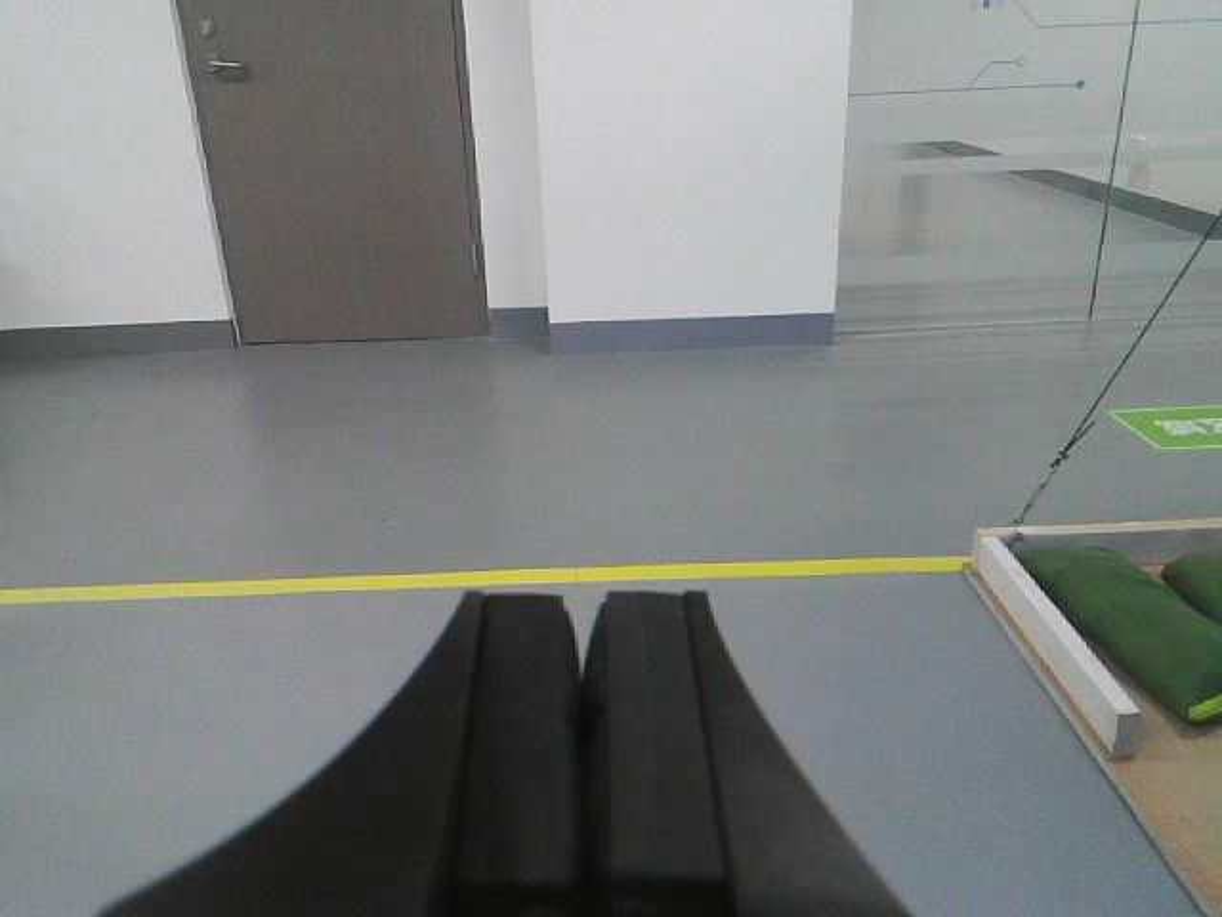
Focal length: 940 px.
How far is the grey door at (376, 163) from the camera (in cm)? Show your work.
Actual size ≈ 88.9 cm
Endpoints: (209, 179), (471, 155)
Size in pixels = √((471 − 209)² + (179 − 155)²) = 263 px
Depth = focal length × actual size / size in pixels = 940 × 88.9 / 263 = 317.7 cm
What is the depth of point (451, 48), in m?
3.055
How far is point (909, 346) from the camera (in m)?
3.058
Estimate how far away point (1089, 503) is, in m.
2.060
